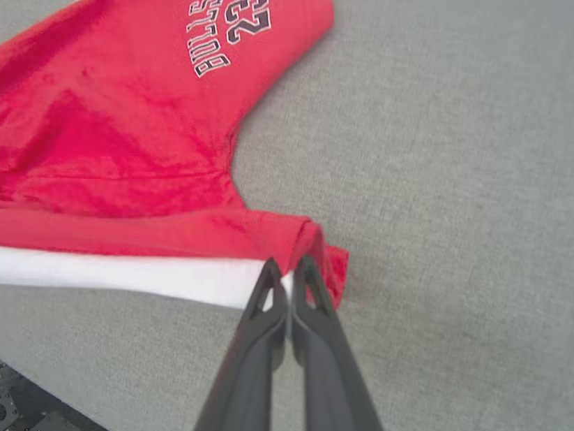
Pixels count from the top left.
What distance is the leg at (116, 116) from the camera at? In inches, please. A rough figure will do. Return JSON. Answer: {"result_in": 9}
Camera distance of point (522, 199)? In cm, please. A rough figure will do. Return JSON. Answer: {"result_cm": 19}
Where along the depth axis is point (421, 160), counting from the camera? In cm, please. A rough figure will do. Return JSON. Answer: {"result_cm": 21}
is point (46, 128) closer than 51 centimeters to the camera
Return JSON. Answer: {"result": true}
